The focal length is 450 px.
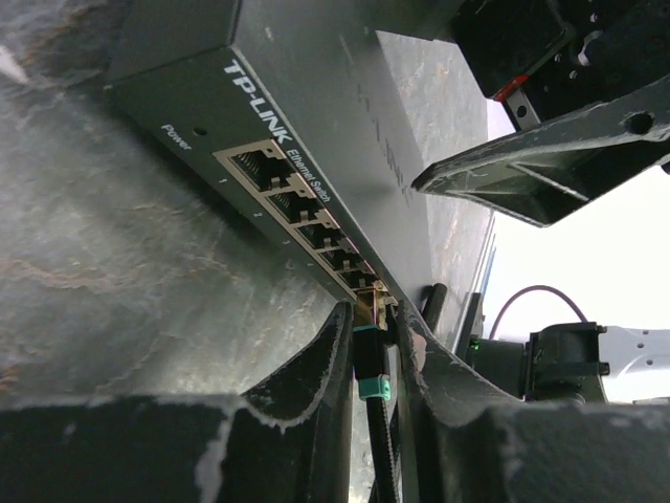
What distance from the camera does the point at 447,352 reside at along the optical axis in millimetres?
96

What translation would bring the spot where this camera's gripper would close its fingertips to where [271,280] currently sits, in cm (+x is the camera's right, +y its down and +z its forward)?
(-3.6, -0.9, 1.6)

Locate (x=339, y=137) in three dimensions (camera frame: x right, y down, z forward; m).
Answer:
(0.001, -0.027, 0.109)

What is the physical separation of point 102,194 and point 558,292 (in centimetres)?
79.0

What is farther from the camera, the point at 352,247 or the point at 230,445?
the point at 352,247

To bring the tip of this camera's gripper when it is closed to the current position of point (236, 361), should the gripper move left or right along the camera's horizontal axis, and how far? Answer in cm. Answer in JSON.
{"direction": "left", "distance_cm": 4.5}

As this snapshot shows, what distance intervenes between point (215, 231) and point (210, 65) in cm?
6.9

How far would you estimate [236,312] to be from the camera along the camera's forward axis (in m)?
0.148

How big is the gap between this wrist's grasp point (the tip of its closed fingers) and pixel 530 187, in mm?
100

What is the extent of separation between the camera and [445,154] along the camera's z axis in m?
0.395

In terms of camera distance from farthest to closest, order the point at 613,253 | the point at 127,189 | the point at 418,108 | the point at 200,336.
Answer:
the point at 613,253
the point at 418,108
the point at 200,336
the point at 127,189

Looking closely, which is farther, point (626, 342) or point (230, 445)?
point (626, 342)

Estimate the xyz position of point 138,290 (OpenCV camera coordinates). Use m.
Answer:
(-0.047, 0.010, 0.115)

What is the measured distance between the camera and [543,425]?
0.031 metres

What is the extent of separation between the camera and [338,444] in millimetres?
75

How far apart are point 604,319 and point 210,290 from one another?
801 millimetres

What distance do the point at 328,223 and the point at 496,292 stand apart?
2.350 ft

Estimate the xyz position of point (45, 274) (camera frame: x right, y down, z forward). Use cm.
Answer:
(-5.7, 0.4, 9.5)

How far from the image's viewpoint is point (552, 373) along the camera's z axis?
428mm

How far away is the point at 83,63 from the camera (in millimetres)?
99

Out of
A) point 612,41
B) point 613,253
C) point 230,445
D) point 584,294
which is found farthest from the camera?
point 584,294

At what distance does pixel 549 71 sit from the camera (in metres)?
0.217

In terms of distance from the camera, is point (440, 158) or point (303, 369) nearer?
point (303, 369)

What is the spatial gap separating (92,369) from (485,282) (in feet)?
2.075

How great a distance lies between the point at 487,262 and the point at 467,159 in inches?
21.71

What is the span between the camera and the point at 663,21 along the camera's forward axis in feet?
0.530

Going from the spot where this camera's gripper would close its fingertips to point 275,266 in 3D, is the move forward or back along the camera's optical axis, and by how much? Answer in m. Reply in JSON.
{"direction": "forward", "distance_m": 0.018}
